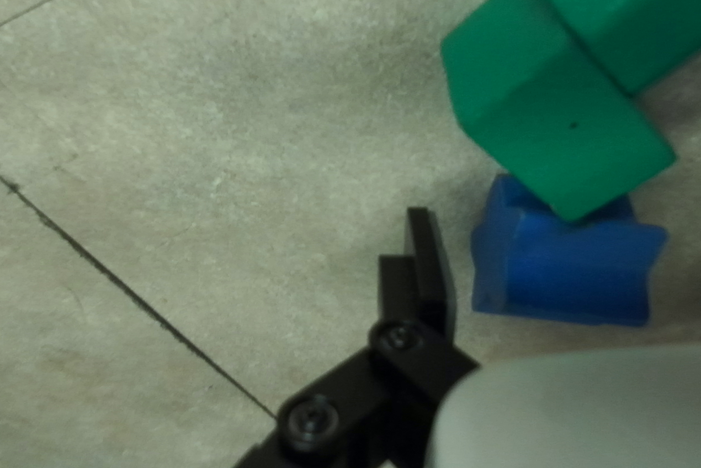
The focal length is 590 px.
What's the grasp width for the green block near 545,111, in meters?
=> Roughly 0.026 m.
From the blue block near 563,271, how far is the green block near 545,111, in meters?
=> That's roughly 0.057 m.
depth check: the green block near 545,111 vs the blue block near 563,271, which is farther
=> The more distant is the blue block.
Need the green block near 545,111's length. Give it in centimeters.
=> around 5.1 cm
